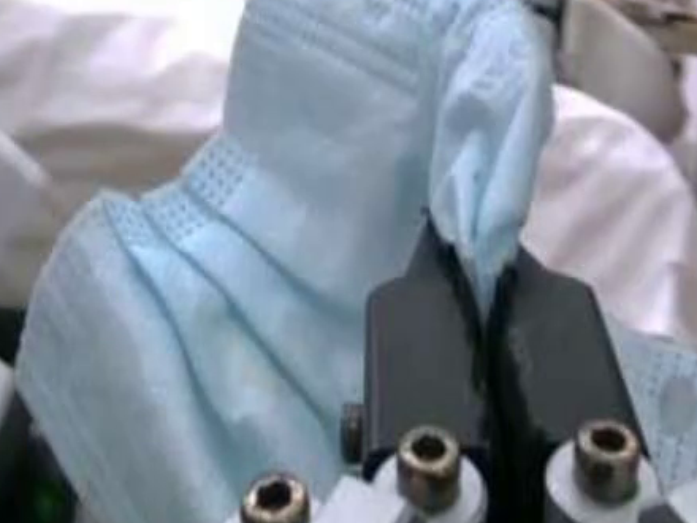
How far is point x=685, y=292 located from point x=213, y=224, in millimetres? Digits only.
785
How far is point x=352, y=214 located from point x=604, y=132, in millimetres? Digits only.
745
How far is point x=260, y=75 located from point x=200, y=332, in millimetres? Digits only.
44
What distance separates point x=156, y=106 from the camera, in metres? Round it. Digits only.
0.73
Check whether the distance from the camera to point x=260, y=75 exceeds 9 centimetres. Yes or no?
Yes
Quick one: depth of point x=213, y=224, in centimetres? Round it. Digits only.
17
